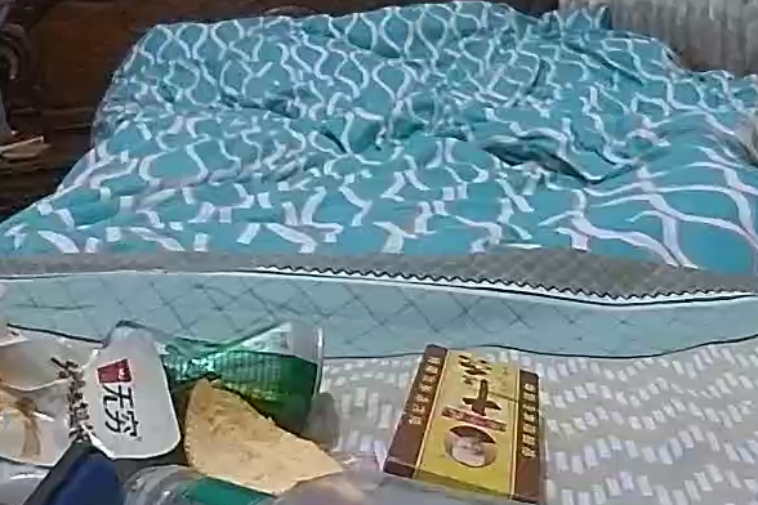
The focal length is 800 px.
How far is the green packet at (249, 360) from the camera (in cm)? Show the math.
Actual size ~ 6.8 cm
Edge pixels: (181, 338), (318, 384)
Apparent size = sqrt((318 - 181)**2 + (384 - 338)**2) = 145 px
Depth = focal length * actual size / apparent size = 800 * 6.8 / 145 = 37.5 cm
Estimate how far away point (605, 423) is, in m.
0.388
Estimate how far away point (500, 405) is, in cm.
34.8
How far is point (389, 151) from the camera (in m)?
1.206
